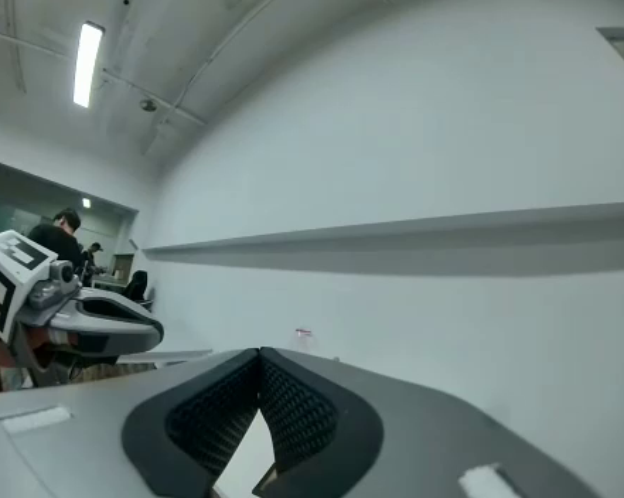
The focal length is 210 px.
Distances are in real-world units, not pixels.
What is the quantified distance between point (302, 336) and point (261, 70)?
88.54 inches

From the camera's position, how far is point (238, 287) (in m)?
1.33

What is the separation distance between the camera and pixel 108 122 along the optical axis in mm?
2089

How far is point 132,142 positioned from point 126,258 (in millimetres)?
2282

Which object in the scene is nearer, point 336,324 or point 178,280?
point 336,324

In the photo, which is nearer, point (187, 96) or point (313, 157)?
point (313, 157)

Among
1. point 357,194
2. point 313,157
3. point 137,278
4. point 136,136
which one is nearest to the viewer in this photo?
point 357,194

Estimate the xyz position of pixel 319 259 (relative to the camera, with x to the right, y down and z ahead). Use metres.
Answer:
(0.034, 0.050, 1.022)

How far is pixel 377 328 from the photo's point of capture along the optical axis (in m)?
0.79

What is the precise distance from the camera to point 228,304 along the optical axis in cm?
135.3

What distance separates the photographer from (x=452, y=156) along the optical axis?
0.63 metres

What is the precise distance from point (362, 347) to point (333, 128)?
0.97 meters

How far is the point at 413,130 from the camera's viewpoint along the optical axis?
2.378 ft

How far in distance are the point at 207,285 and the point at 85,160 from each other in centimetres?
333.4

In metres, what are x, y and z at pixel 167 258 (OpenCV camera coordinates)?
(-1.846, 0.126, 2.350)

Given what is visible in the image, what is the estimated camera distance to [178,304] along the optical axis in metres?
1.84

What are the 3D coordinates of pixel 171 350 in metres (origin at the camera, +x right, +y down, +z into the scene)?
(-0.806, 0.619, 1.024)

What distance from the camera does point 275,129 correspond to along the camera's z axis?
1.25m

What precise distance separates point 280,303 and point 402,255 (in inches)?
24.89

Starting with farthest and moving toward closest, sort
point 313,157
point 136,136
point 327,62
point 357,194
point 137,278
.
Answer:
point 136,136, point 137,278, point 327,62, point 313,157, point 357,194

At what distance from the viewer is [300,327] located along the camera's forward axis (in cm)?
98.6

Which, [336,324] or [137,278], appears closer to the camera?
[336,324]

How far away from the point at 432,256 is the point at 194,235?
1618 millimetres
